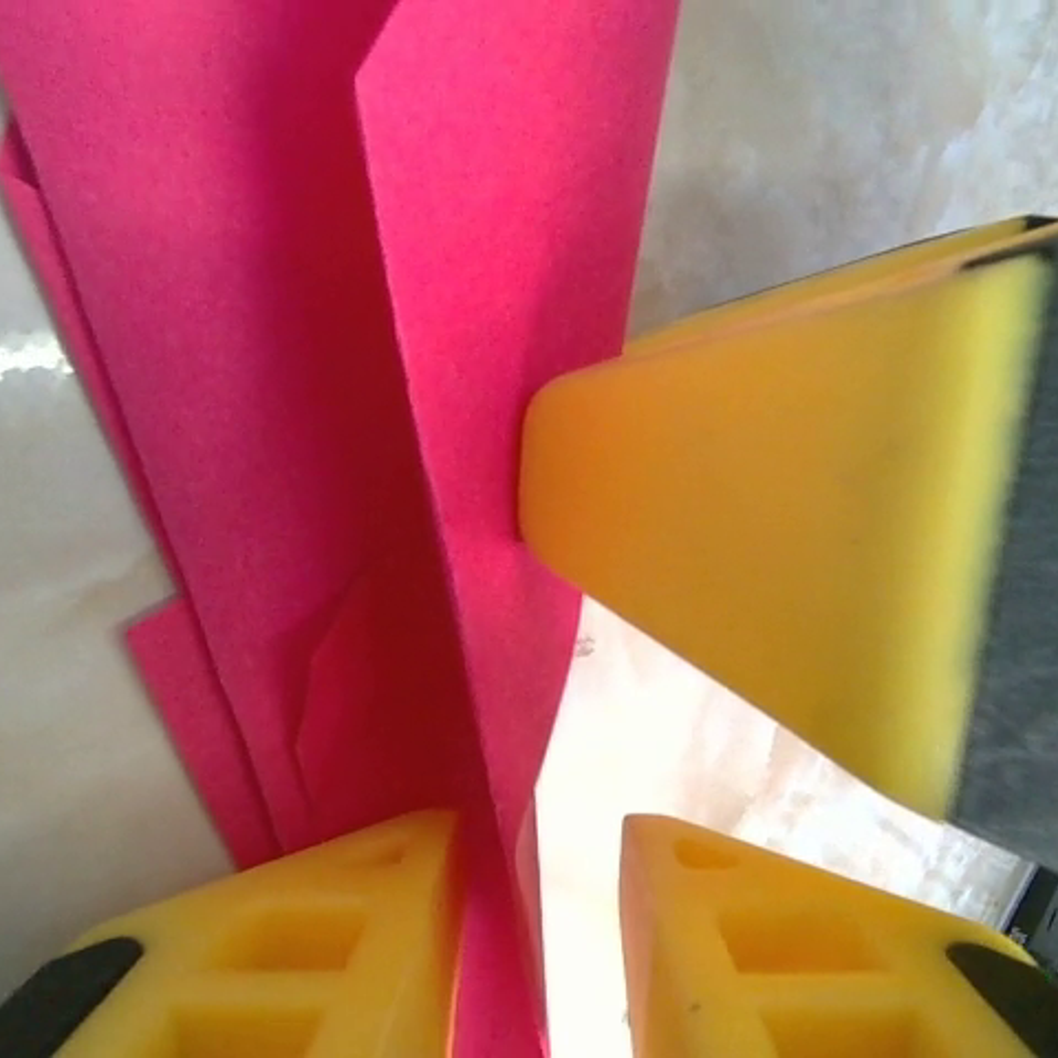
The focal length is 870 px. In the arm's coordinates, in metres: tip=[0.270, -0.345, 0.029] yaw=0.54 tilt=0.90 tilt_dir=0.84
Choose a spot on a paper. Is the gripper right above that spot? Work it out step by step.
Paper: at (333, 225)
Going straight down, the gripper lands at: (532, 847)
Error right in the picture ≈ -0.015 m
Error up in the picture ≈ 0.064 m
Picture right, in the arm's axes = (cos(yaw), sin(yaw)) = (cos(0.54), sin(0.54)) = (0.858, 0.514)
Picture up, in the arm's axes = (-sin(yaw), cos(yaw)) = (-0.514, 0.858)
Move = error right × picture right + error up × picture up = -0.015 × (0.858, 0.514) + 0.064 × (-0.514, 0.858) = (-0.046, 0.047) m
New position = tip + move = (0.270, -0.345) + (-0.046, 0.047) = (0.224, -0.298) m
Distance to move = √((-0.046)² + 0.047²) = 0.066 m
Lined up (within 0.02 m)? 0.066 ≥ 0.02, so no
